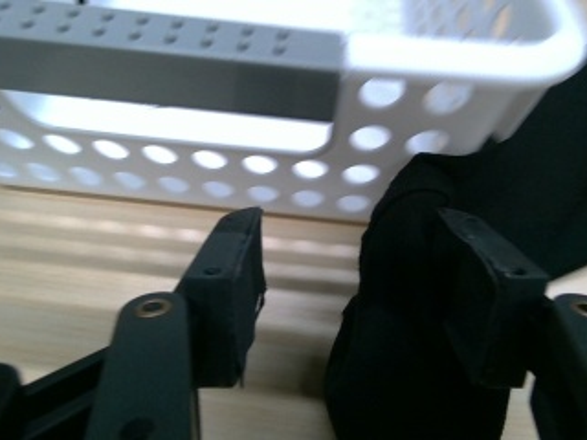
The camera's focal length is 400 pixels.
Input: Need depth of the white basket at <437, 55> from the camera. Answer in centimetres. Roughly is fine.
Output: 7 centimetres
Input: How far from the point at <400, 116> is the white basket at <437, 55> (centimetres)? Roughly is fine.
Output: 2 centimetres
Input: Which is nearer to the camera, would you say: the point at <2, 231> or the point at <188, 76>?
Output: the point at <188, 76>
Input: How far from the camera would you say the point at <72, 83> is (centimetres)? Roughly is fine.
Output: 8 centimetres
